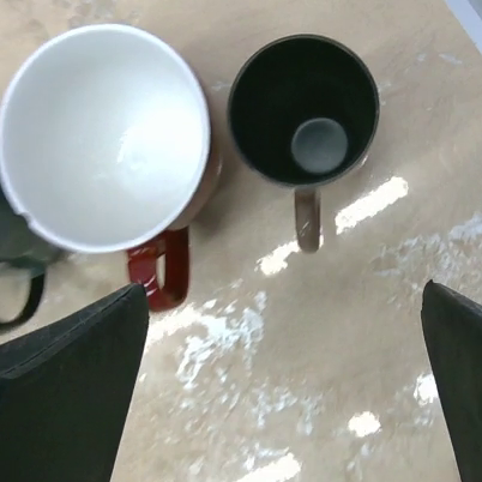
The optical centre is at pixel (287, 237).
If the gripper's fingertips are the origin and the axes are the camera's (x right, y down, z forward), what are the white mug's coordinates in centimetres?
(-10.4, -6.4, 12.7)
